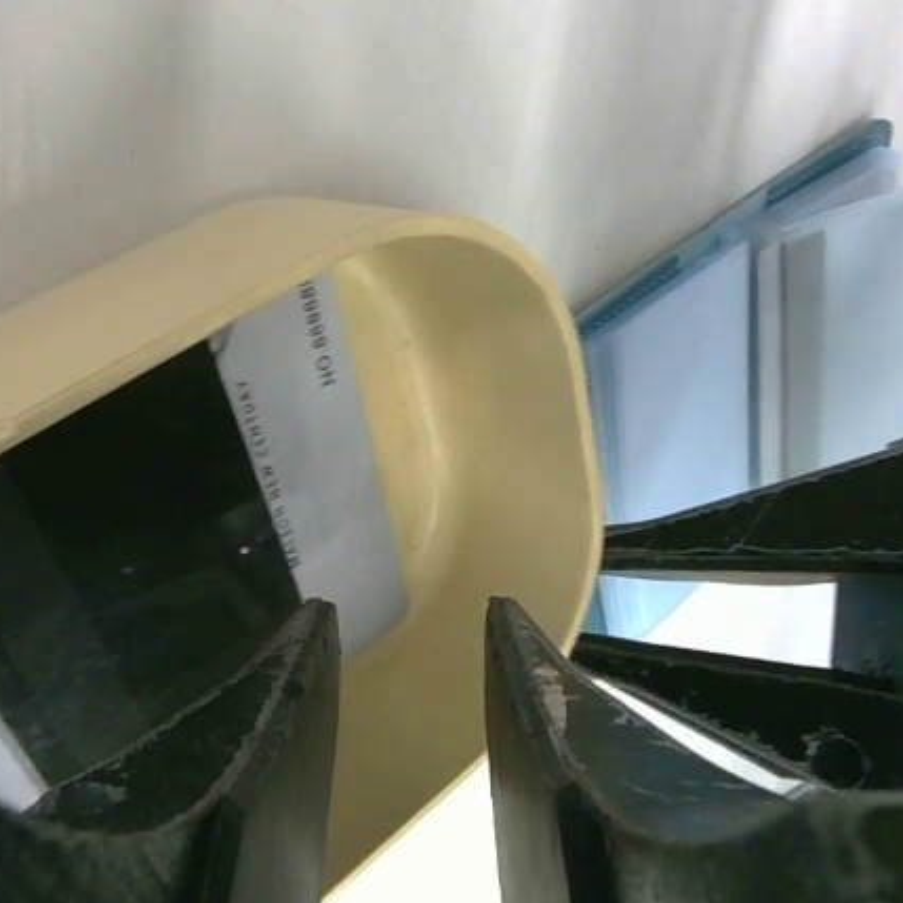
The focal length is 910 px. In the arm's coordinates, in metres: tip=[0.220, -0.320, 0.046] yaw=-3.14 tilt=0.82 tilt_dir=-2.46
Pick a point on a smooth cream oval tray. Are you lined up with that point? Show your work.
Smooth cream oval tray: at (148, 295)
Spot straight below the gripper: (308, 558)
Error right in the image: about -0.033 m
Error up in the image: about 0.055 m
Image right, in the arm's axes = (cos(yaw), sin(yaw)) = (cos(-3.14), sin(-3.14)) = (-1.000, -0.002)
Image up, in the arm's axes = (-sin(yaw), cos(yaw)) = (0.002, -1.000)
Move = error right * image right + error up * image up = -0.033 * (-1.000, -0.002) + 0.055 * (0.002, -1.000) = (0.033, -0.055) m
New position = tip + move = (0.220, -0.320) + (0.033, -0.055) = (0.253, -0.375) m
Distance to move = sqrt(0.033^2 + (-0.055)^2) = 0.064 m
Lined up (within 0.02 m)? 0.064 >= 0.02, so no
